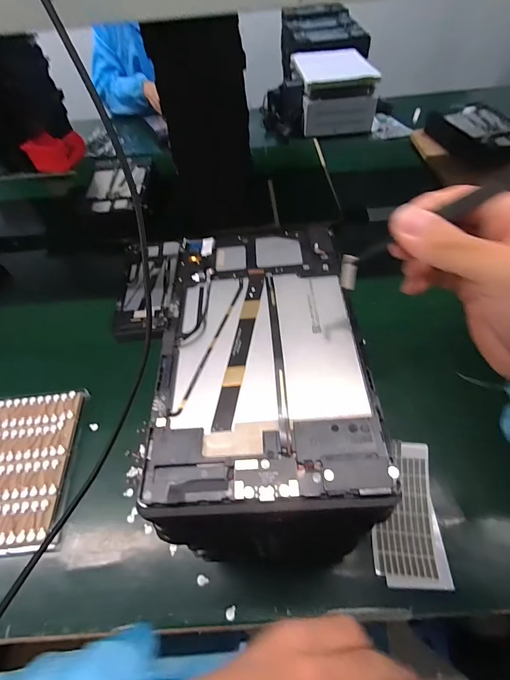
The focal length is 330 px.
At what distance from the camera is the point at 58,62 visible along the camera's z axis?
40.74 inches

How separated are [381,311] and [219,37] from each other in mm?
529

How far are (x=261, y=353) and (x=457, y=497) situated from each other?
349 mm

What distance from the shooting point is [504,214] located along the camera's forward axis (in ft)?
0.591

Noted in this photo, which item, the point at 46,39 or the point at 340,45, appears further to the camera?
the point at 340,45

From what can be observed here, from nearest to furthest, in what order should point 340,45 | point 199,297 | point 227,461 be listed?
1. point 227,461
2. point 199,297
3. point 340,45

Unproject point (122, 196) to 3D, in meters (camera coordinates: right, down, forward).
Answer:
(-0.314, -0.340, 0.787)

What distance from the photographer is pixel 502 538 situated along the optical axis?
1.241 ft

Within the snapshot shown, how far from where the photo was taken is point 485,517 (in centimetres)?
39.0

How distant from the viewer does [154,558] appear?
0.395m

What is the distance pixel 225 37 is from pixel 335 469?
0.693 metres

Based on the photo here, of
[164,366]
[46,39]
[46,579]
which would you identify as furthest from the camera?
[46,39]

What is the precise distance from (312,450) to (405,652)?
110.8 centimetres

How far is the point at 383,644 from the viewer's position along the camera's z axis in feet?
1.815

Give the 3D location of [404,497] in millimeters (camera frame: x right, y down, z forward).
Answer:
(184, 193, 407)

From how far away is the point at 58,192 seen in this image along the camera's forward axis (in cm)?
110.9

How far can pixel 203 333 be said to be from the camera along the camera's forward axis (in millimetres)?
262

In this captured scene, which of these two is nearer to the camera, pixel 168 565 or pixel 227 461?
pixel 227 461

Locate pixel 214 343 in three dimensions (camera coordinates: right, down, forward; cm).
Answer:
(-3.1, 0.3, 25.4)

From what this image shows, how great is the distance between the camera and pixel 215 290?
0.287 meters

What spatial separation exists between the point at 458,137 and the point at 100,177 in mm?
914

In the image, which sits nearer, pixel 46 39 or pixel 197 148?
pixel 197 148

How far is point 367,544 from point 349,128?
3.492 ft
